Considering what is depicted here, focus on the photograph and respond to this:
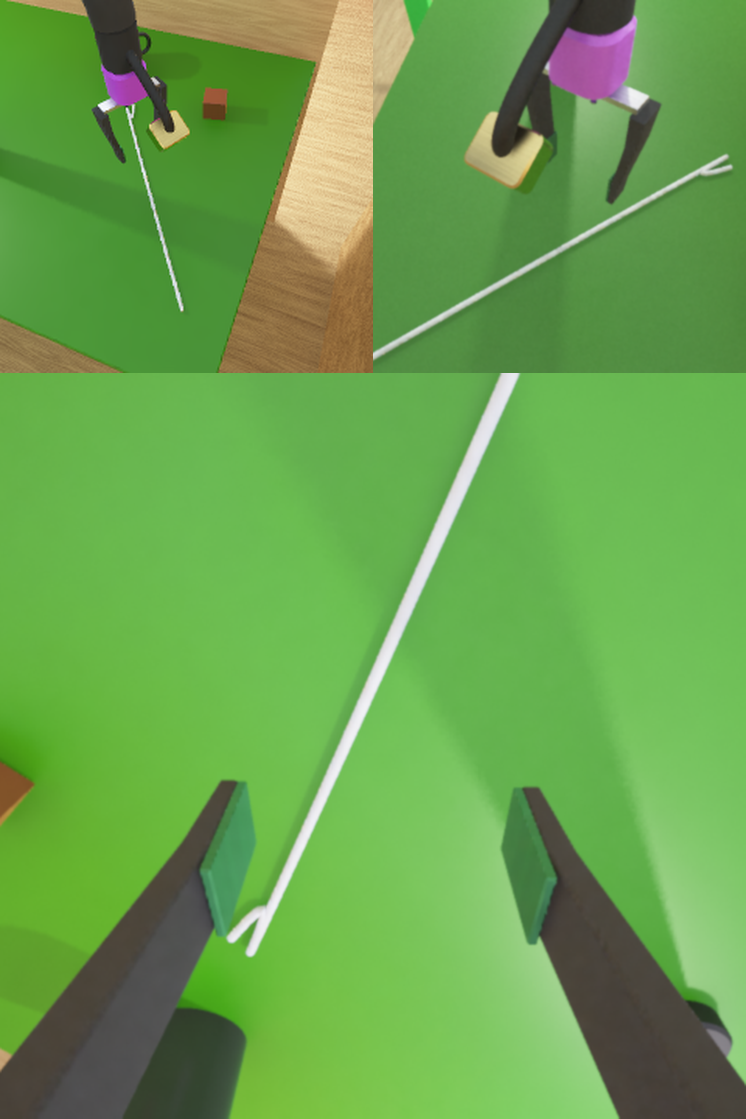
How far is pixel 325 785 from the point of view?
0.874ft

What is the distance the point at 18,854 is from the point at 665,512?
0.398 metres

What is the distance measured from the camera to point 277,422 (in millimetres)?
184

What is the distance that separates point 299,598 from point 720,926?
0.352m

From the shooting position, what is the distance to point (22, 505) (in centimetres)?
20.1

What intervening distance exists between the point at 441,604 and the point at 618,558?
0.255 feet

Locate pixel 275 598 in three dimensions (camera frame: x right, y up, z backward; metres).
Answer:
(-0.044, 0.067, -0.219)

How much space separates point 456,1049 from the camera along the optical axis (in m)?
0.420

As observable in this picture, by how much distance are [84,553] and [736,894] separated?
420 millimetres

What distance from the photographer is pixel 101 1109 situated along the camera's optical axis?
0.075m

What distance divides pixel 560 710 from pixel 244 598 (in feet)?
0.541

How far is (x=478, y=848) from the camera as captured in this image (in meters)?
0.297

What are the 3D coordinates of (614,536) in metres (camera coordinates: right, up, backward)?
(0.102, 0.089, -0.202)

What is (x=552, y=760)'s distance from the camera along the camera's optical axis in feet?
0.859

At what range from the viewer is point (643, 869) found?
0.303 meters

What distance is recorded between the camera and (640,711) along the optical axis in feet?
0.805

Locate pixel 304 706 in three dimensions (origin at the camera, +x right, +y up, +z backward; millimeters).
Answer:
(-35, 20, -247)
